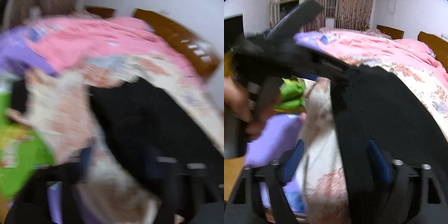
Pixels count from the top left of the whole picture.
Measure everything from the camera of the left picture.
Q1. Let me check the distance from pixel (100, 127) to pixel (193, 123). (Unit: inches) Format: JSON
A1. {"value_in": 8.3}

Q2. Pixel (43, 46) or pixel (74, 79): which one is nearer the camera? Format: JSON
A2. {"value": "pixel (74, 79)"}

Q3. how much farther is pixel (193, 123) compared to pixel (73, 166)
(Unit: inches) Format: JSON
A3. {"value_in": 4.8}

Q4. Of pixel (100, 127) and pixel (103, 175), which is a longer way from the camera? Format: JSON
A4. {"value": "pixel (100, 127)"}

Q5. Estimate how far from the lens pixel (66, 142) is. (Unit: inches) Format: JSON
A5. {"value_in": 4.8}

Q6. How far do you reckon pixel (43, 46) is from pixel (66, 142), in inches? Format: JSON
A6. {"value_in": 15.1}

